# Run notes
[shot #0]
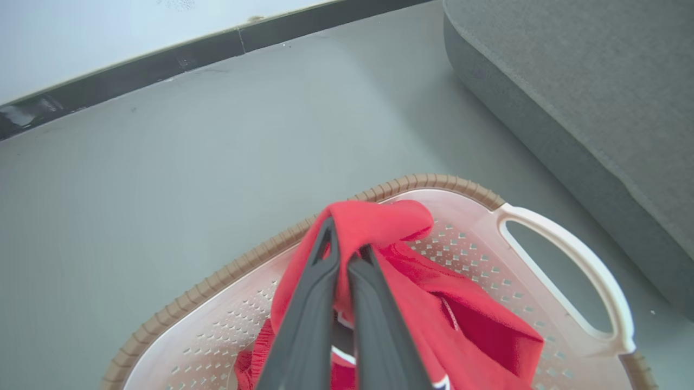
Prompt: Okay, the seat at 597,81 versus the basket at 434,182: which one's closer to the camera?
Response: basket

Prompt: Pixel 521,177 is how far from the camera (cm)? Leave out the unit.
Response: 39.1

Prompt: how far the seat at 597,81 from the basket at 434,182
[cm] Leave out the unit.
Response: 19.4

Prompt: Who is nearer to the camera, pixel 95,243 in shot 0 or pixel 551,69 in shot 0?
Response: pixel 551,69 in shot 0

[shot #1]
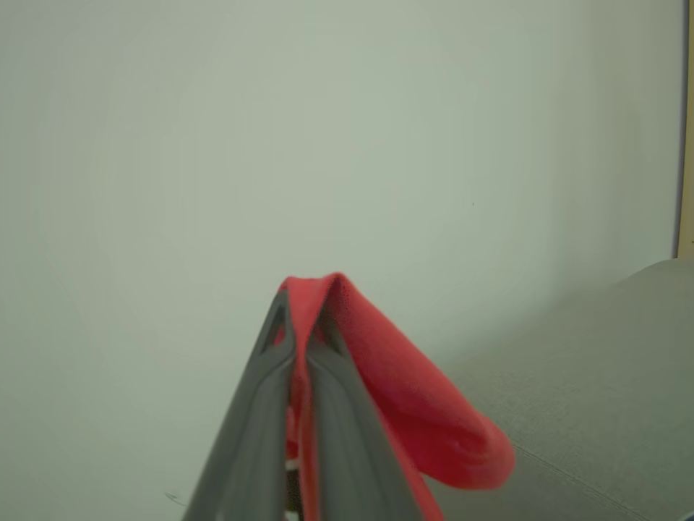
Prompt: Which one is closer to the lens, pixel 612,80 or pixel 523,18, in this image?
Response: pixel 523,18

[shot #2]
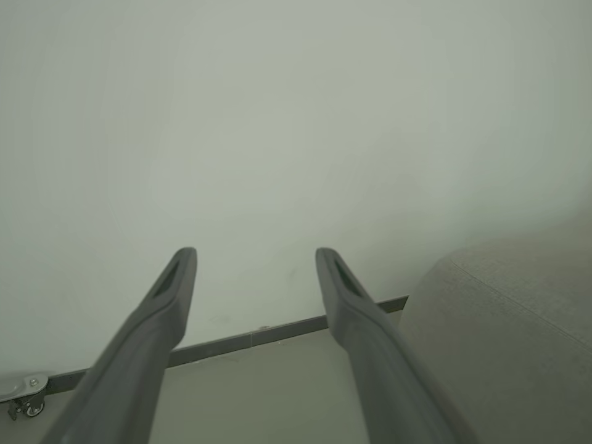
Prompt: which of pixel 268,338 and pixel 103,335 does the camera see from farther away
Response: pixel 268,338

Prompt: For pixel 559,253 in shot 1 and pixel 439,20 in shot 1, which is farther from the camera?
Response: pixel 559,253 in shot 1

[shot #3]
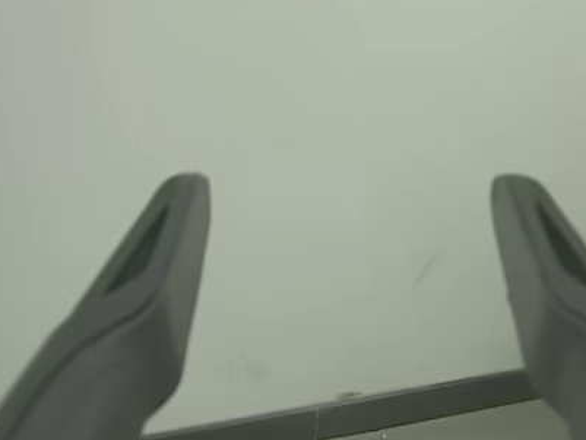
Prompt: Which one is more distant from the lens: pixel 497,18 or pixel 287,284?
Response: pixel 287,284

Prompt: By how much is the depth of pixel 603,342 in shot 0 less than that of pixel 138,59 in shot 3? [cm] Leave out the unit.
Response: 37.8

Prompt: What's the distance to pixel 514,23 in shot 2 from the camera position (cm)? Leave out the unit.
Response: 66.5

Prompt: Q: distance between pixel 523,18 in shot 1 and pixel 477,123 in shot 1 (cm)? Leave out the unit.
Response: 31.9

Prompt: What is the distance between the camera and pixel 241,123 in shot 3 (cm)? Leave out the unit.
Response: 57.9

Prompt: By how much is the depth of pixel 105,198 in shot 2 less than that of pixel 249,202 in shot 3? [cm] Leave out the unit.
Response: 13.1

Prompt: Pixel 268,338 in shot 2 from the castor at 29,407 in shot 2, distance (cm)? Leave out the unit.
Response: 51.3

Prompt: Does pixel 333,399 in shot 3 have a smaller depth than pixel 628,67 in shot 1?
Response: yes

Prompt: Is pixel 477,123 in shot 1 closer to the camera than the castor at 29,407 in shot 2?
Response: no

